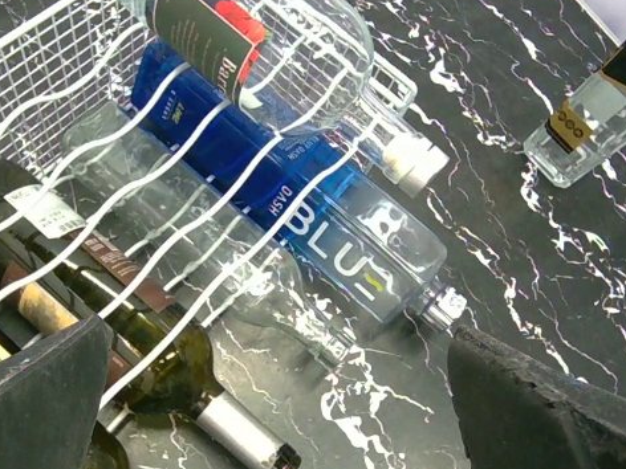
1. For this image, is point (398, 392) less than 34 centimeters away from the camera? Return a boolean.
false
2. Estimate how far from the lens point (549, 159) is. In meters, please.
It's about 0.567 meters away.
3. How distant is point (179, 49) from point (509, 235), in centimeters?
Just about 34.4 centimeters.
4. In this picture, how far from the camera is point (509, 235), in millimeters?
That's 542 millimeters.
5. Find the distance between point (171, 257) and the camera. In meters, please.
Roughly 0.432 meters.
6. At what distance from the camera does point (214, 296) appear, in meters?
It's 0.428 meters away.
